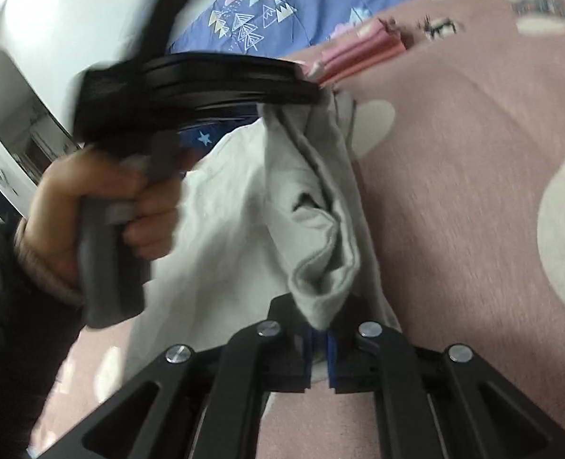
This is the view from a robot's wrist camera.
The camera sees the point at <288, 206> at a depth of 14.5 cm.
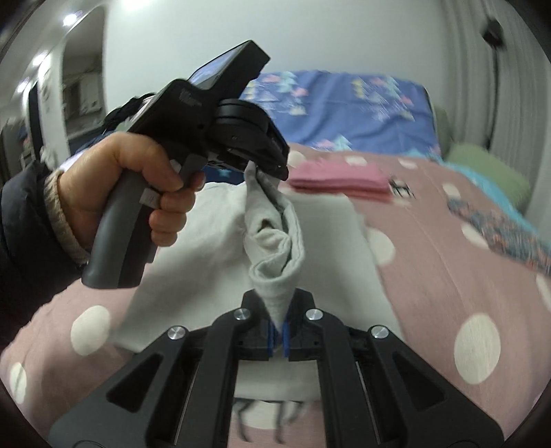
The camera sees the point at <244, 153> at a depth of 15.8 cm.
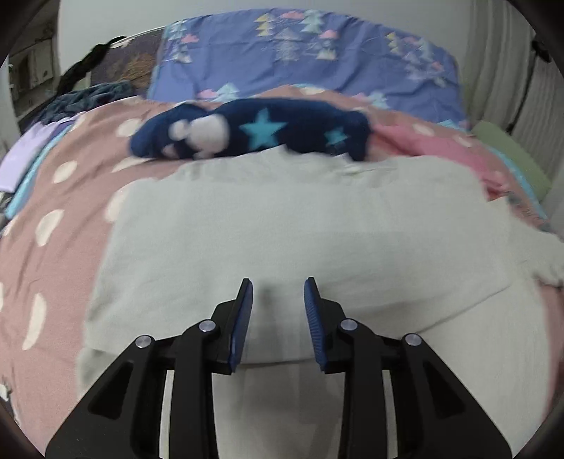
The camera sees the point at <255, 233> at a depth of 16.9 cm.
